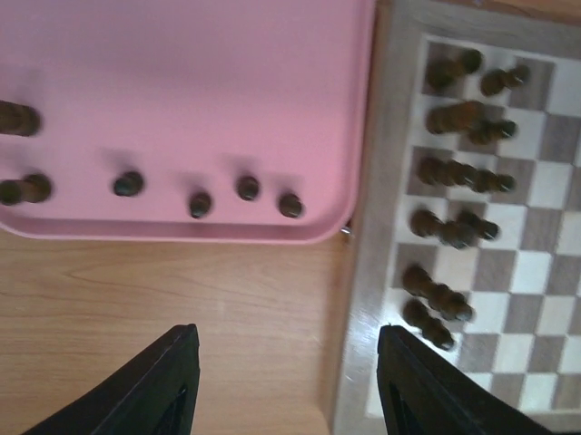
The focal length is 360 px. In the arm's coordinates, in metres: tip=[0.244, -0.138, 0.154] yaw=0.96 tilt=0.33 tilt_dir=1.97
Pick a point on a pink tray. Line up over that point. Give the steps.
Pink tray: at (182, 72)
Where the gripper would land: (252, 243)
Offset right in the picture: about -0.039 m
Offset up in the picture: about 0.102 m
Picture right, in the arm's axes = (cos(yaw), sin(yaw)) = (cos(0.96), sin(0.96)) = (0.574, 0.819)
Picture up, in the arm's axes = (-sin(yaw), cos(yaw)) = (-0.819, 0.574)
Move = offset right * picture right + offset up * picture up = -0.039 * (0.574, 0.819) + 0.102 * (-0.819, 0.574) = (-0.106, 0.027) m
Goal = tip + move = (0.244, -0.138) + (-0.106, 0.027) = (0.138, -0.111) m
Distance to move = sqrt((-0.106)^2 + 0.027^2) = 0.109 m
Lined up before the move (within 0.02 m)? 0.109 >= 0.02, so no
